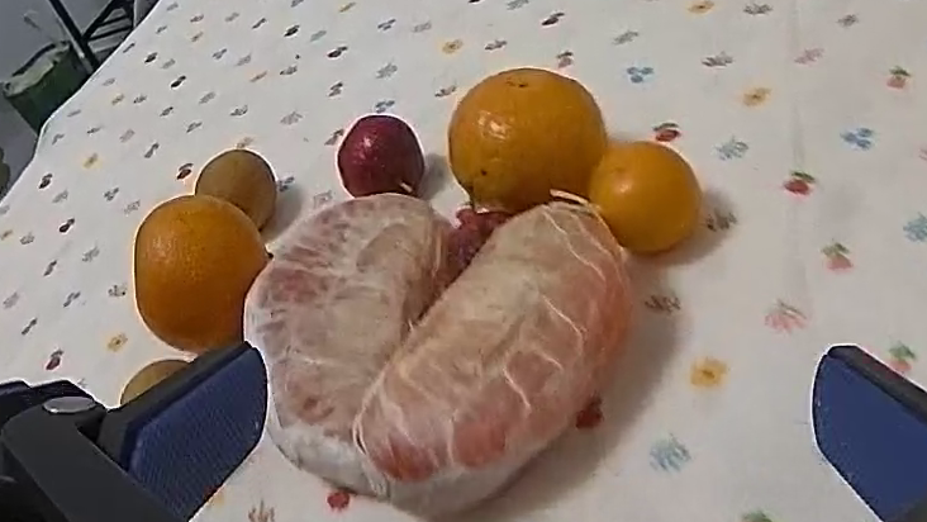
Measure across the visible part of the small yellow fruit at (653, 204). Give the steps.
Actual size ≈ 2.7 cm
Edge pixels: (613, 147), (681, 243)
Size in pixels = √((681 - 613)² + (243 - 147)²) = 118 px
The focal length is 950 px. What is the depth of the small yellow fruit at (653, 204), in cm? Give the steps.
Distance from the camera = focal length × actual size / size in pixels = 950 × 2.7 / 118 = 21.7 cm
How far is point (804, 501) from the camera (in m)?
0.156
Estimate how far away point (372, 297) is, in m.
0.222
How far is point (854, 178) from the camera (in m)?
0.213
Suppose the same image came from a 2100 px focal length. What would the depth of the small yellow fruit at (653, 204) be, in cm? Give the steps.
Distance from the camera = focal length × actual size / size in pixels = 2100 × 2.7 / 118 = 48.1 cm
